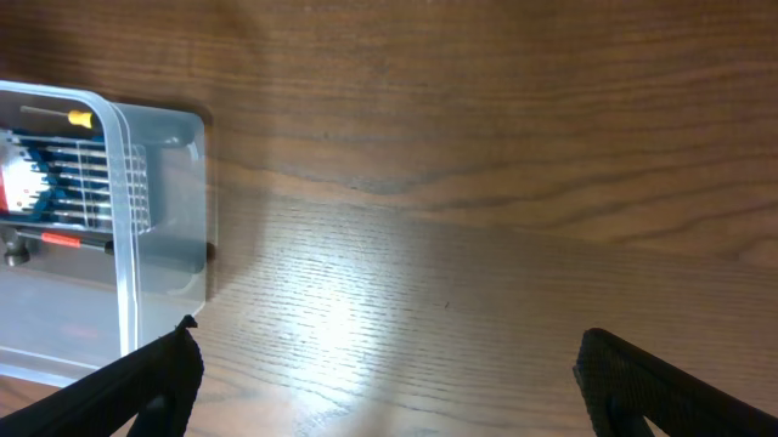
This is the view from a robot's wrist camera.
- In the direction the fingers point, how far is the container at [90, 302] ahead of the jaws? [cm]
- It's 21.8 centimeters.
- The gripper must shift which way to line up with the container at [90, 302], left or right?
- Pretty sure it's left.
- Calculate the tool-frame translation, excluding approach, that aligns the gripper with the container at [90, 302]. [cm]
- You'd move 27.1 centimeters to the left and 14.8 centimeters down.
